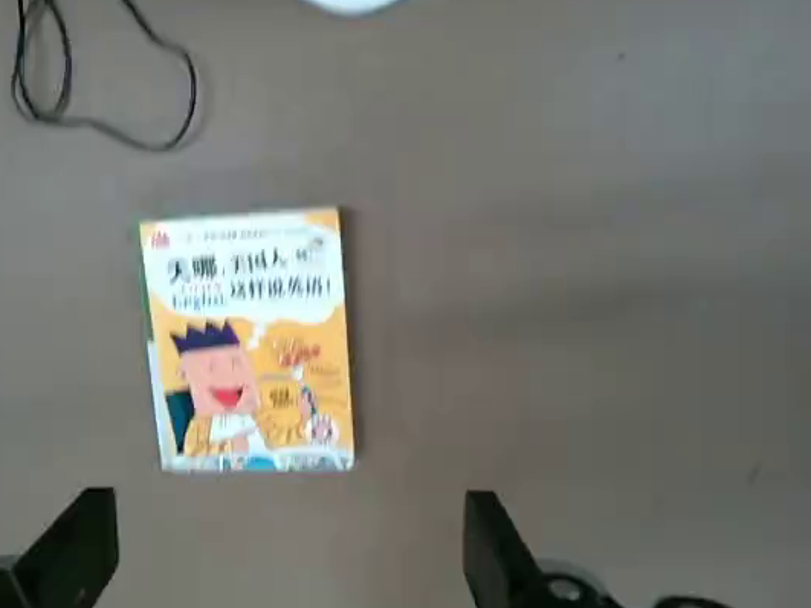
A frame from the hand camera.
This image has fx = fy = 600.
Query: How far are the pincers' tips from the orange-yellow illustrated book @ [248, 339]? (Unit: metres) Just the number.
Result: 0.377
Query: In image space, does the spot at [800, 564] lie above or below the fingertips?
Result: below
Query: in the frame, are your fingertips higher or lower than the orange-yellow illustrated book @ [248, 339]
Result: lower
